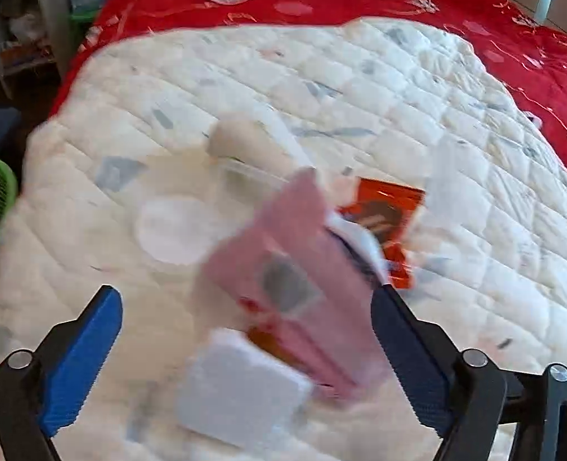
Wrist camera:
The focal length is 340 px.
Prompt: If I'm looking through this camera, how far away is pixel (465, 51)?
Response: 58.1 centimeters.

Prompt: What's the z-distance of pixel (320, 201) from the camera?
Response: 18.7 centimeters.

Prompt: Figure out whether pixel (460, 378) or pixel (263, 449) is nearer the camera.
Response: Pixel (460, 378).

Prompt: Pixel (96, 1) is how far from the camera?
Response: 124.6 centimeters.

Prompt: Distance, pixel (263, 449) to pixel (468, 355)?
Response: 15.6 centimeters.

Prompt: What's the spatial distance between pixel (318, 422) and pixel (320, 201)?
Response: 13.7 centimeters.

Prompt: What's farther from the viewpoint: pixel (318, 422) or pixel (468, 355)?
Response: Pixel (318, 422).

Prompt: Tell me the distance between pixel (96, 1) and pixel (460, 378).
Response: 191.4 centimeters.

